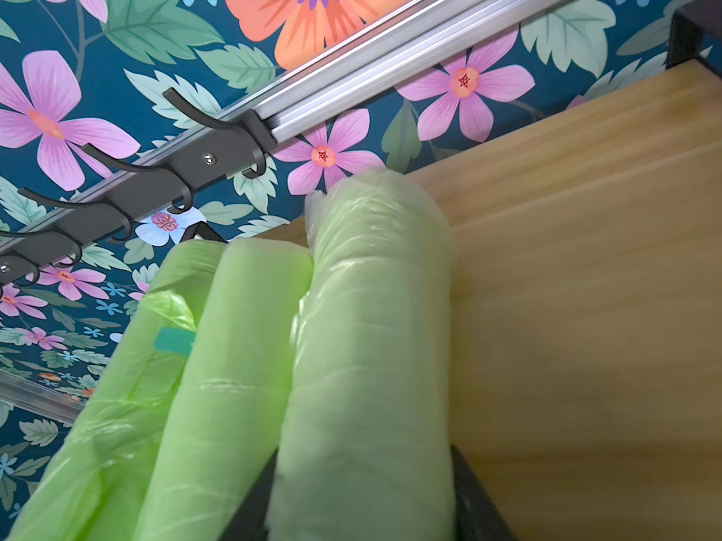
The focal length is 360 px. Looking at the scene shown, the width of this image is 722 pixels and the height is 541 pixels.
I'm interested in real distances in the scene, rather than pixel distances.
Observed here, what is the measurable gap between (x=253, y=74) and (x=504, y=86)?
18.0 centimetres

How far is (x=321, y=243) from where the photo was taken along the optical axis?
0.111m

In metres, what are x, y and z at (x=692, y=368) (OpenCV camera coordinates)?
(0.089, 0.025, 0.097)

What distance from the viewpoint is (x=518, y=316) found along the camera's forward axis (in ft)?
0.421

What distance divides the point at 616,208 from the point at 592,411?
0.241ft

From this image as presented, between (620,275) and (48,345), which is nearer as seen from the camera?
(620,275)

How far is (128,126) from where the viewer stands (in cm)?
28.3

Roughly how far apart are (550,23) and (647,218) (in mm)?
163

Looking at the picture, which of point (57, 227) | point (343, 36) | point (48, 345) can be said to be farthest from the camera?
point (48, 345)

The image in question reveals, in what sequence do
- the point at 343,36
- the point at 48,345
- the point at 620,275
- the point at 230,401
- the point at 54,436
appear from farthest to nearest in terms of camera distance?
the point at 54,436 > the point at 48,345 > the point at 343,36 > the point at 620,275 > the point at 230,401

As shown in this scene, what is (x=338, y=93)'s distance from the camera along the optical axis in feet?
0.773

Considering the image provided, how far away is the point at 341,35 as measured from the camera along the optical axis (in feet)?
0.753

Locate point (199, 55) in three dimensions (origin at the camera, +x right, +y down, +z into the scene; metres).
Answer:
(-0.112, -0.140, 0.241)

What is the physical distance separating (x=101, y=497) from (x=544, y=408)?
0.441 feet

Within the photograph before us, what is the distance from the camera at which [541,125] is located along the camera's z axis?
17.8 cm

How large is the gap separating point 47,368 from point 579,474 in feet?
2.752

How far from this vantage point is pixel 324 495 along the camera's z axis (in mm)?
66

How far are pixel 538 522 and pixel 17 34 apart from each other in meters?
0.377

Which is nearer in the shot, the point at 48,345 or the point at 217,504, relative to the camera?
the point at 217,504

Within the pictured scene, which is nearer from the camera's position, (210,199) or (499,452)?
(499,452)

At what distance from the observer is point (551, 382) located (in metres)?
0.112

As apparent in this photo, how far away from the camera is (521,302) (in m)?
0.131

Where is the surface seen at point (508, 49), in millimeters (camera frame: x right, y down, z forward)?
(99, -138, 236)
